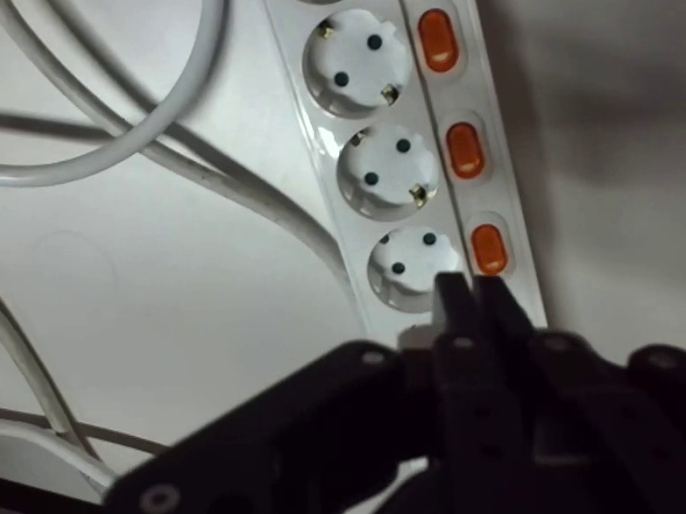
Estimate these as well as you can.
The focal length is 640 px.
the point at x=614, y=296 depth (centimeters) = 30.2
orange switch position in the image = x=489, y=247
camera-nearest of the point at x=123, y=392 and the point at x=180, y=15 = point at x=180, y=15
